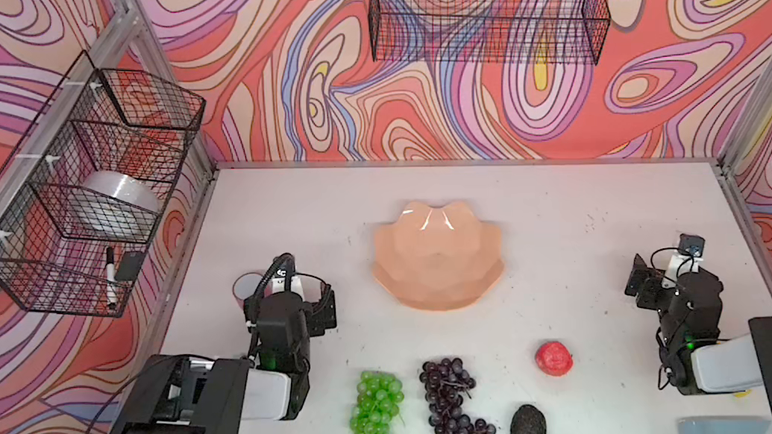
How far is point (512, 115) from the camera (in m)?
1.193
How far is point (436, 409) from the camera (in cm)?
84.7
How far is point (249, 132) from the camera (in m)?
1.202
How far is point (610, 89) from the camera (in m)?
1.147
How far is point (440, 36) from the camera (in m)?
1.045
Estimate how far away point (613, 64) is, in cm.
109.7
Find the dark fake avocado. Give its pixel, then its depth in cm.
(528, 425), 81.6 cm
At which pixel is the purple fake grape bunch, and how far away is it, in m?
(446, 383), 0.862 m
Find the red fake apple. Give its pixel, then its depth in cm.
(554, 359), 89.2 cm
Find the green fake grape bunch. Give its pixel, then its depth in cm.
(379, 393), 84.8 cm
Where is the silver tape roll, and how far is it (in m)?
(113, 192), 0.746 m
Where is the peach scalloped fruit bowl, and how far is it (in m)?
(428, 255), 1.076 m
